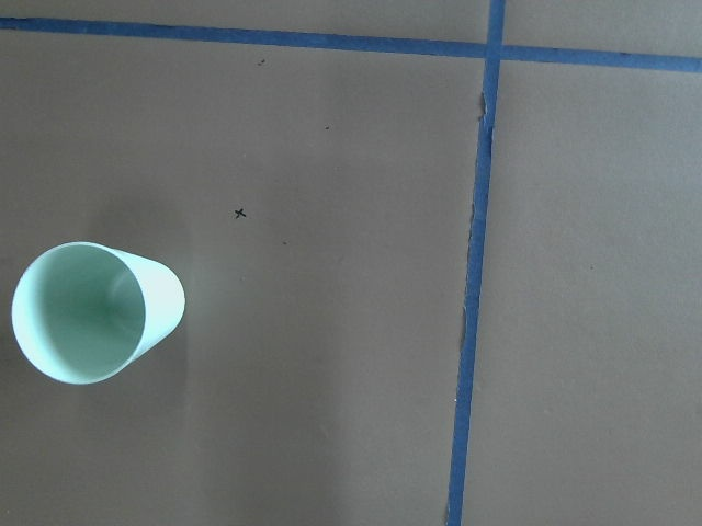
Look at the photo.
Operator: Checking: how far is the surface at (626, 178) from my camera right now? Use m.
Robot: 0.341
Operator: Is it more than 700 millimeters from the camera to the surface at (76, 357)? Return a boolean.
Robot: False
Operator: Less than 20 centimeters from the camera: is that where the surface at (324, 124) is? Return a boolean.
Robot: False
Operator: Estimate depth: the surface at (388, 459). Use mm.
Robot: 349
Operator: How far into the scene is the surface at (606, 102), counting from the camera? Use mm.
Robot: 341
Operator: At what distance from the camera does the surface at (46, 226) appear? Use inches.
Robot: 14.1
